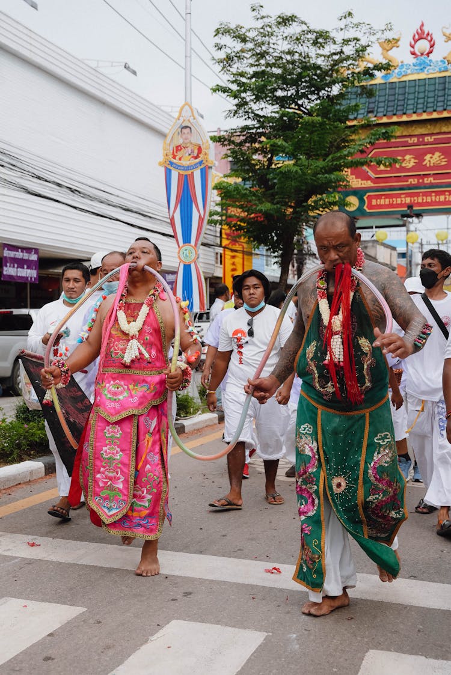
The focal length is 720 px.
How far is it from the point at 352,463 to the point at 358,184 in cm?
2171

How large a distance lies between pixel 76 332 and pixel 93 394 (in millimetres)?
521

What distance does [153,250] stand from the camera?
457cm

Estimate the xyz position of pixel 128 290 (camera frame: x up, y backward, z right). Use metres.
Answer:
(0.29, -4.50, -0.60)

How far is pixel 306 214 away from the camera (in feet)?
69.0

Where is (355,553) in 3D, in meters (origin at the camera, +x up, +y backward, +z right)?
(-1.37, -4.58, 0.83)

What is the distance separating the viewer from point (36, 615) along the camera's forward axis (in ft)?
11.6

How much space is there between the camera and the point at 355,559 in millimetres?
4496

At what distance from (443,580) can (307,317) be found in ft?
5.65

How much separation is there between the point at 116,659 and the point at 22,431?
4321 mm

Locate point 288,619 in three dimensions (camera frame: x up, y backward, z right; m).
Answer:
(-1.38, -3.52, 0.31)

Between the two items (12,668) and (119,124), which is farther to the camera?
(119,124)

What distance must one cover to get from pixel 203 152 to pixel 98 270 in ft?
24.1

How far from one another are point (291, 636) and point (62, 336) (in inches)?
115

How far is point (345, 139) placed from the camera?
21.4 meters

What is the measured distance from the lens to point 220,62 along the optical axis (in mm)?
20875

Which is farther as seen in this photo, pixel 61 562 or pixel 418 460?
pixel 418 460

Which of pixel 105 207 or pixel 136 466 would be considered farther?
pixel 105 207

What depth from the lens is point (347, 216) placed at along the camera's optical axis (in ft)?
11.5

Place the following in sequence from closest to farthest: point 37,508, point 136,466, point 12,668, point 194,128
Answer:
point 12,668 → point 136,466 → point 37,508 → point 194,128

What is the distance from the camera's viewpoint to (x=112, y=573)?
165 inches

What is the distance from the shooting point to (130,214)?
71.3 feet

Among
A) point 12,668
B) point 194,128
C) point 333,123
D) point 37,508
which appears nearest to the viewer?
point 12,668
